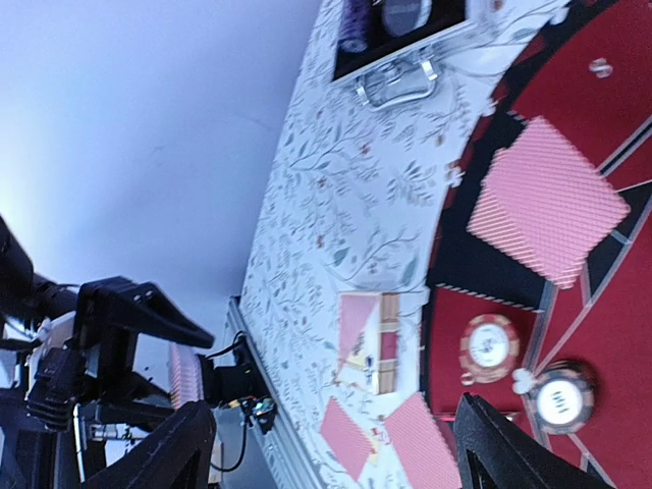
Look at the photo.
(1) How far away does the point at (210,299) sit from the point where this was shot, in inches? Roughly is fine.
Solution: 29
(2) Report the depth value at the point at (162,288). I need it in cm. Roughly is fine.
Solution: 67
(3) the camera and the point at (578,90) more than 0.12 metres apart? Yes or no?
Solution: Yes
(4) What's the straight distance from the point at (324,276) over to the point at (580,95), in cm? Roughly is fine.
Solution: 32
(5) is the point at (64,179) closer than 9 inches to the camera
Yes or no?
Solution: No
